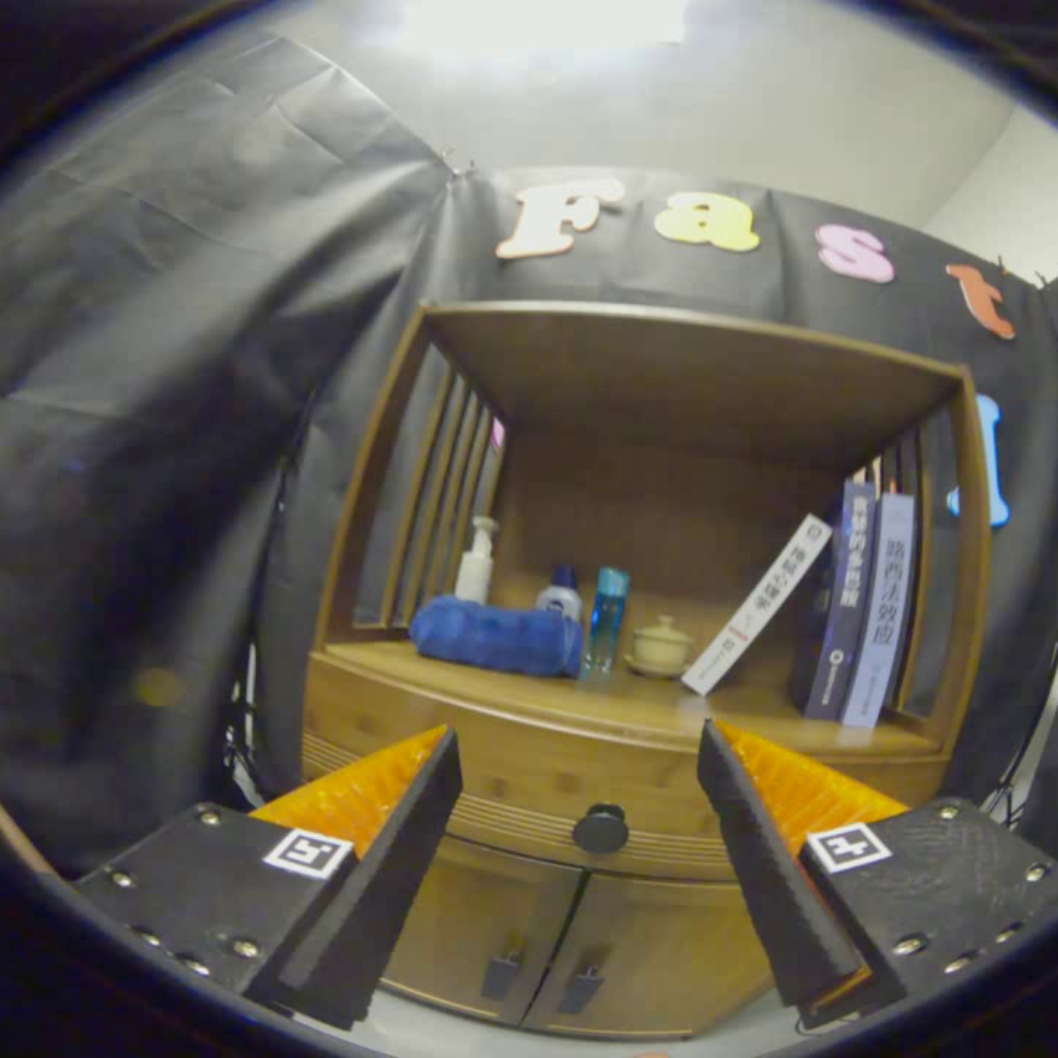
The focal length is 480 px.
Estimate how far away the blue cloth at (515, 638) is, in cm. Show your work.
True size ≈ 16.4 cm
Endpoints: (412, 623), (580, 649)
Size in pixels = sqrt((580 - 412)^2 + (649 - 623)^2) = 170 px
Depth = focal length * true size / size in pixels = 480 * 16.4 / 170 = 46.3 cm
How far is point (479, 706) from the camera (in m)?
0.327
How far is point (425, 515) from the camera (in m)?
0.529
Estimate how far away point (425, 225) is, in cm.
86.8
